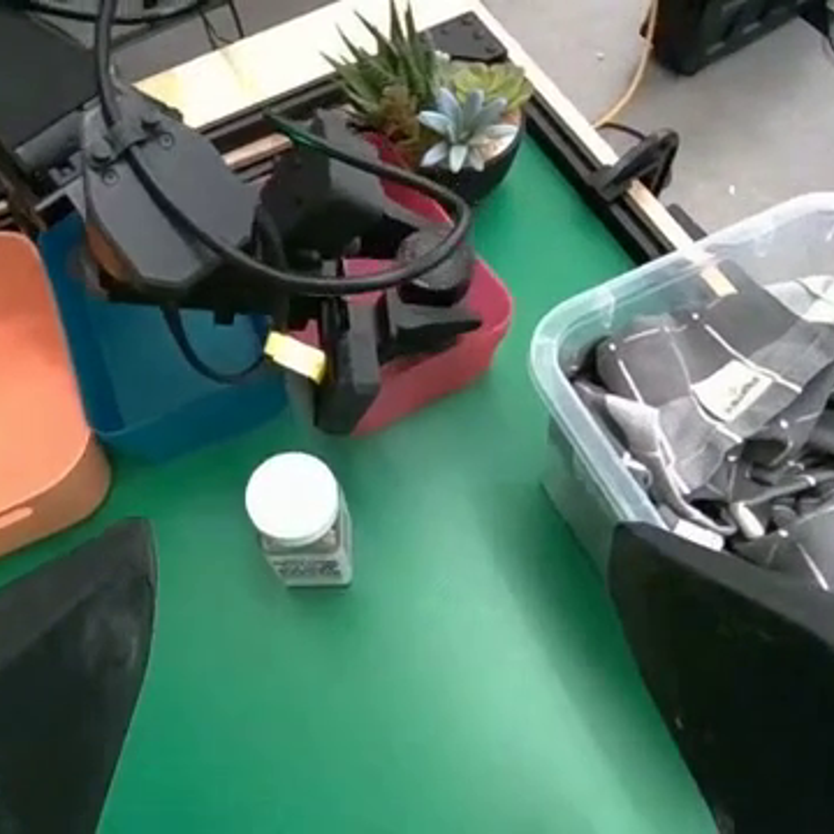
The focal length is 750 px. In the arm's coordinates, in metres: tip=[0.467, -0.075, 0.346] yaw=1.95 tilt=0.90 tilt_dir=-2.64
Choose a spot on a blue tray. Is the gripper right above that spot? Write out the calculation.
Blue tray: at (165, 381)
Going straight down, the gripper lands at: (427, 776)
Gap right in the picture ≈ -0.167 m
Gap up in the picture ≈ 0.255 m
Picture right, in the arm's axes = (cos(yaw), sin(yaw)) = (cos(1.95), sin(1.95)) = (-0.370, 0.929)
Picture up, in the arm's axes = (-sin(yaw), cos(yaw)) = (-0.929, -0.370)
Move = gap right * picture right + gap up * picture up = -0.167 * (-0.370, 0.929) + 0.255 * (-0.929, -0.370) = (-0.175, -0.249) m
New position = tip + move = (0.467, -0.075) + (-0.175, -0.249) = (0.292, -0.324) m
Distance to move = sqrt((-0.175)^2 + (-0.249)^2) = 0.304 m
Lined up (within 0.02 m)? 0.304 >= 0.02, so no
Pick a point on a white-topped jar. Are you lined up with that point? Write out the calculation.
White-topped jar: at (297, 515)
Going straight down, the gripper lands at: (427, 776)
Gap right in the picture ≈ -0.054 m
Gap up in the picture ≈ 0.105 m
Picture right, in the arm's axes = (cos(yaw), sin(yaw)) = (cos(1.95), sin(1.95)) = (-0.370, 0.929)
Picture up, in the arm's axes = (-sin(yaw), cos(yaw)) = (-0.929, -0.370)
Move = gap right * picture right + gap up * picture up = -0.054 * (-0.370, 0.929) + 0.105 * (-0.929, -0.370) = (-0.078, -0.089) m
New position = tip + move = (0.467, -0.075) + (-0.078, -0.089) = (0.389, -0.164) m
Distance to move = sqrt((-0.078)^2 + (-0.089)^2) = 0.118 m
Lined up (within 0.02 m)? 0.118 >= 0.02, so no
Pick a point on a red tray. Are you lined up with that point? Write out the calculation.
Red tray: at (415, 390)
Going straight down, the gripper lands at: (427, 776)
Gap right in the picture ≈ 0.008 m
Gap up in the picture ≈ 0.220 m
Picture right, in the arm's axes = (cos(yaw), sin(yaw)) = (cos(1.95), sin(1.95)) = (-0.370, 0.929)
Picture up, in the arm's axes = (-sin(yaw), cos(yaw)) = (-0.929, -0.370)
Move = gap right * picture right + gap up * picture up = 0.008 * (-0.370, 0.929) + 0.220 * (-0.929, -0.370) = (-0.207, -0.074) m
New position = tip + move = (0.467, -0.075) + (-0.207, -0.074) = (0.260, -0.149) m
Distance to move = sqrt((-0.207)^2 + (-0.074)^2) = 0.220 m
Lined up (within 0.02 m)? 0.220 >= 0.02, so no
